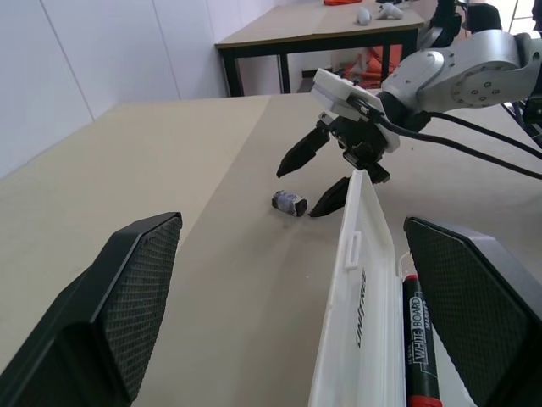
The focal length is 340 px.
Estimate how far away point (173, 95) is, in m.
1.020
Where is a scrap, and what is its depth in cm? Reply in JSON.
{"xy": [290, 203], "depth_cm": 35.4}
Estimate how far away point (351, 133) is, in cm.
32.7
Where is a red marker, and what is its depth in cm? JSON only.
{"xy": [418, 339], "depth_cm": 21.0}
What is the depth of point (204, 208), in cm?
39.5
